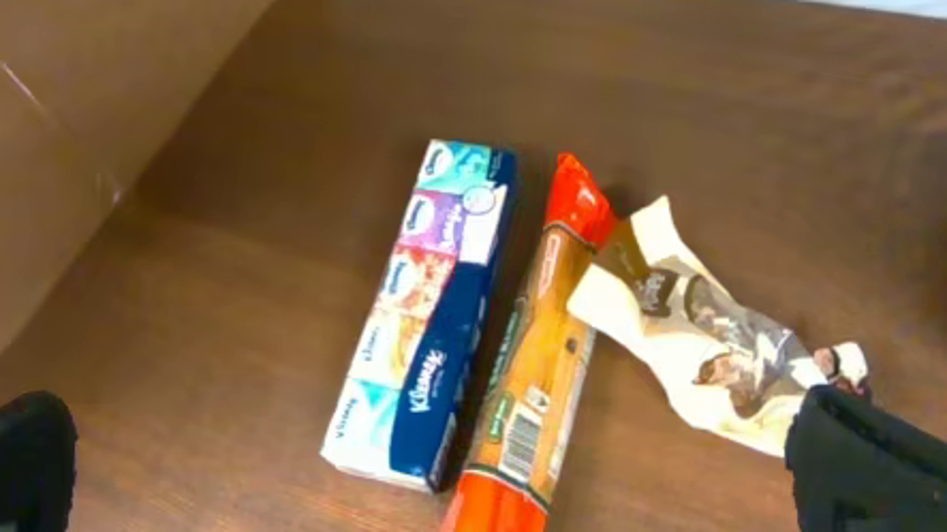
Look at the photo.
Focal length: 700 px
Which would be the incorrect pick if the instruction was 'take the one on the left in this view', the orange packet near 501,505 or the beige snack packet near 734,364? -> The beige snack packet.
If the beige snack packet near 734,364 is going to bump into the orange packet near 501,505 by moving sideways, it has to move which way in the picture, left or right? -> Left.
Suppose you tipped the photo onto its side so its top edge faced right. Which of the beige snack packet near 734,364 or the orange packet near 501,505 would sit nearer the left edge? -> The orange packet.
